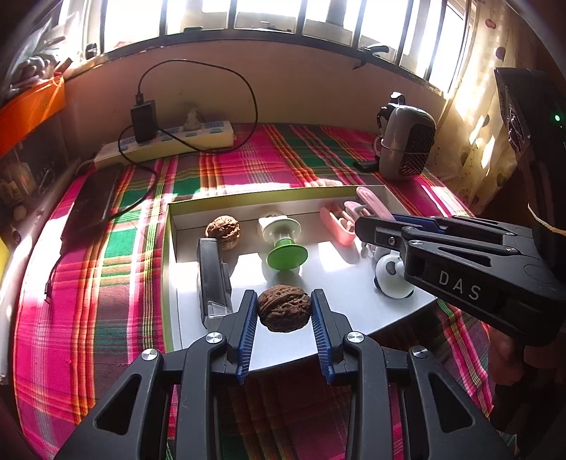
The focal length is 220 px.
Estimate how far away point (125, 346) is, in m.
0.120
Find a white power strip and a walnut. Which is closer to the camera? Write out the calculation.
White power strip: pixel (217, 134), depth ≈ 31.4 cm
Walnut: pixel (283, 307), depth ≈ 10.6 cm
Compare the depths: 10.6 < 31.4
Answer: walnut
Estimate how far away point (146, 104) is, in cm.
24.6
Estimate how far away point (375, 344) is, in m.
0.072
